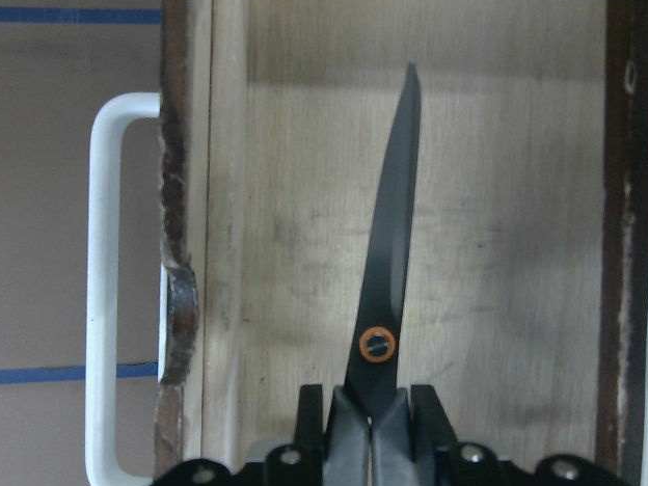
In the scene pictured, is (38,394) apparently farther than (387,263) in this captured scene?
Yes

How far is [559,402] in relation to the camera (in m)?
0.243

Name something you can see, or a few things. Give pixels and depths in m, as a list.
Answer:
- blades (394, 231): 0.152 m

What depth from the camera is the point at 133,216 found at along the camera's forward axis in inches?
13.23

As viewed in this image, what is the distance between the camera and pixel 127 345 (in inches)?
13.45

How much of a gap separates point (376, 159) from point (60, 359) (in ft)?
0.866

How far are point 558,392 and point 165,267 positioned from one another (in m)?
0.202

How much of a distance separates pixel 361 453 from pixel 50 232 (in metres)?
0.284

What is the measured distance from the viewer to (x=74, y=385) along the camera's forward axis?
0.339m

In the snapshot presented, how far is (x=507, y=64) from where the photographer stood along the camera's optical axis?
0.755ft

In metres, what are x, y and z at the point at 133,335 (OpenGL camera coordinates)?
(-0.135, -0.066, -0.342)

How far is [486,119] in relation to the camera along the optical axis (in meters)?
0.231

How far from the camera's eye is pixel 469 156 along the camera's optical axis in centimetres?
23.2

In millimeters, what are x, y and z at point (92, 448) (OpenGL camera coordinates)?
(-93, -83, -195)

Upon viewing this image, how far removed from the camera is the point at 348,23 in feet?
0.738

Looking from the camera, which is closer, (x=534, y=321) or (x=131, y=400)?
(x=534, y=321)

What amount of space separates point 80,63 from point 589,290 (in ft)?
1.123

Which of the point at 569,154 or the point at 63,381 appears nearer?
the point at 569,154
